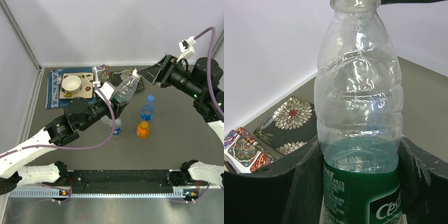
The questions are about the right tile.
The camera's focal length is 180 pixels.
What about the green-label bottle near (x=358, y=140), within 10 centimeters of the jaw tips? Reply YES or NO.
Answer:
YES
